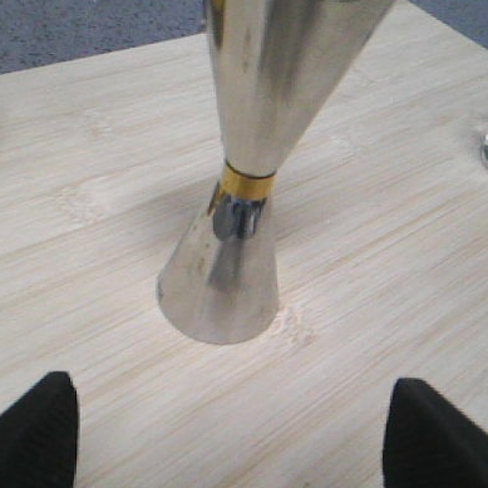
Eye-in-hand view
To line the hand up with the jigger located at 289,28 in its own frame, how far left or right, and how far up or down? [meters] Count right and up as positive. 0.01, 0.07
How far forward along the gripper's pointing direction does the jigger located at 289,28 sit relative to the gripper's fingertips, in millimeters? 28
